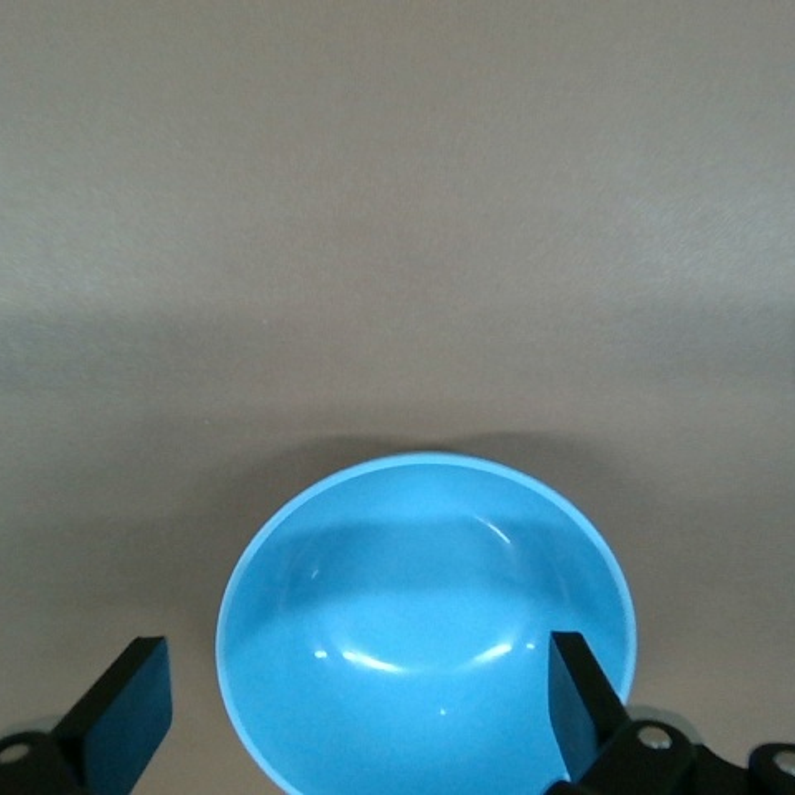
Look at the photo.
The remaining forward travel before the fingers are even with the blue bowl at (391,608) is 86 mm.
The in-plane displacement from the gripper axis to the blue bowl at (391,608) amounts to 6 mm right and 25 mm down.
